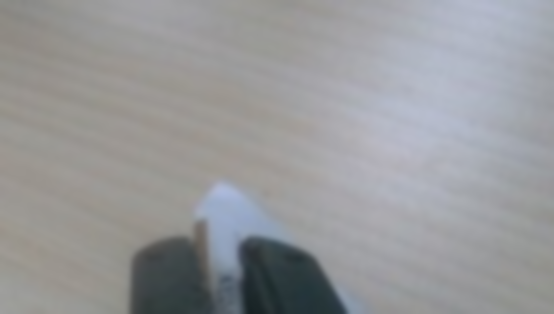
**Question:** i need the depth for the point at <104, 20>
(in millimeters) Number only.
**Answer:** 248

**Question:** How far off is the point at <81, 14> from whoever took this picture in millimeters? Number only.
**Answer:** 250

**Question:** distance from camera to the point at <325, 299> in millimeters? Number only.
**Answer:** 87

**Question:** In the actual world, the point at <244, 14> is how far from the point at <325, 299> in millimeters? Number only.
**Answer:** 186

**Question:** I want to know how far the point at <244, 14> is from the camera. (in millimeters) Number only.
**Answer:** 259

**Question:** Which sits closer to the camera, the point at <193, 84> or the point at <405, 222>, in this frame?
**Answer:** point at <405, 222>

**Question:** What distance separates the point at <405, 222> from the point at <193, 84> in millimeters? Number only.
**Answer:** 80

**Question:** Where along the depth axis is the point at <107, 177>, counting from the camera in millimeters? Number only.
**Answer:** 188

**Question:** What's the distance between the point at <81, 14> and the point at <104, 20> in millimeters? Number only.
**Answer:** 10

